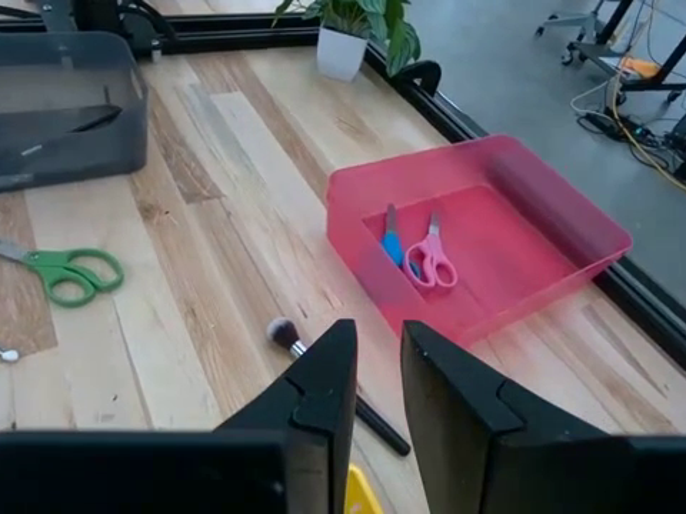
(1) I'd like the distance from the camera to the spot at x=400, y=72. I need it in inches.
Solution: 27.0 inches
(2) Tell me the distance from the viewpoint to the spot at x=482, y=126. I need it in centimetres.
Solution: 251.9 centimetres
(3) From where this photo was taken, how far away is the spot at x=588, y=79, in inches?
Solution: 128.3 inches
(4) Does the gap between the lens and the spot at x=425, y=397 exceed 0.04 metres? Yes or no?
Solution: Yes
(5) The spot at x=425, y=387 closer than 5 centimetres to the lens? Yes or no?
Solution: No
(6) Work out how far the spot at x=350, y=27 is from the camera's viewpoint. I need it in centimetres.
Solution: 63.5 centimetres
